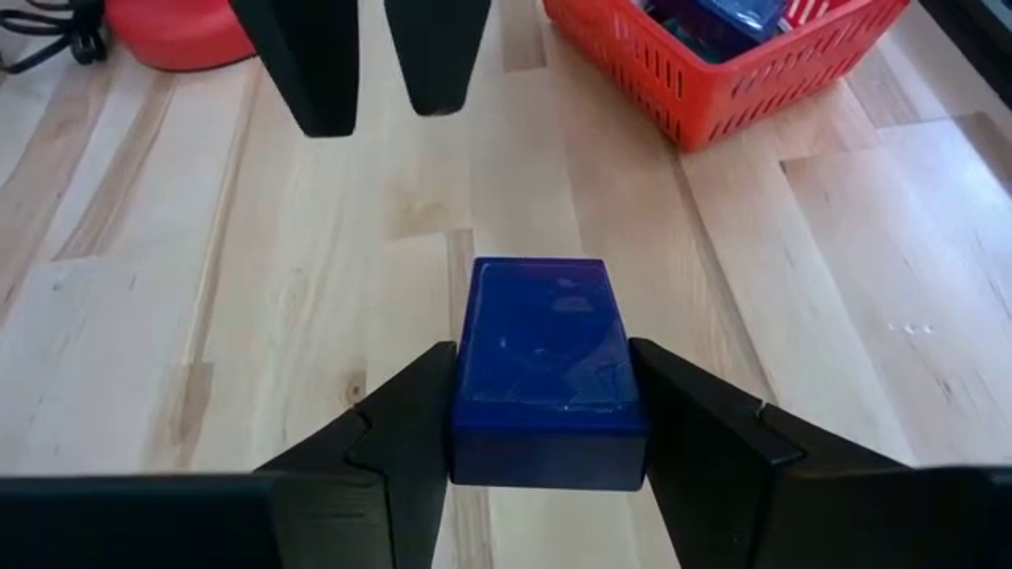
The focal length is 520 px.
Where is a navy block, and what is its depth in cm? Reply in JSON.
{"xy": [551, 367], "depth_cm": 9.5}
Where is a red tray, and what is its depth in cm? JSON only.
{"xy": [743, 87], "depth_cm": 19.4}
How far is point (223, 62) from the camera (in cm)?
30.7
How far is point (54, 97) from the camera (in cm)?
32.0
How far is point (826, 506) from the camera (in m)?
0.050
